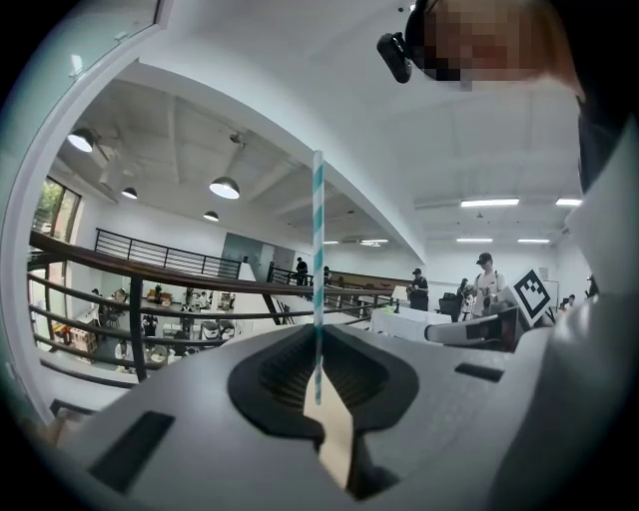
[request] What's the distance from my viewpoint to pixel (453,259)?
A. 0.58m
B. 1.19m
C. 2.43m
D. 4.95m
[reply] D.
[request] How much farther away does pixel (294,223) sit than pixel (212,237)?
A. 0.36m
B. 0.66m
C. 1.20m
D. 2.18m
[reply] D.
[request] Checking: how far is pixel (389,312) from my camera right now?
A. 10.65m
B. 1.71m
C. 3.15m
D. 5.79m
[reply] B.
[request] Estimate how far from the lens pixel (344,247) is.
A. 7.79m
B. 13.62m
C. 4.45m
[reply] A.
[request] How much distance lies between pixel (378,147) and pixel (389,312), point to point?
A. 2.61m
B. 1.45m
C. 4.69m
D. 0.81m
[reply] A.
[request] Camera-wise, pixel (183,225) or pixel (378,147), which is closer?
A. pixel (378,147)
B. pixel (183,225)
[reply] A.
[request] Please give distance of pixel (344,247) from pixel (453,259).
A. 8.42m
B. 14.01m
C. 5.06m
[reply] C.
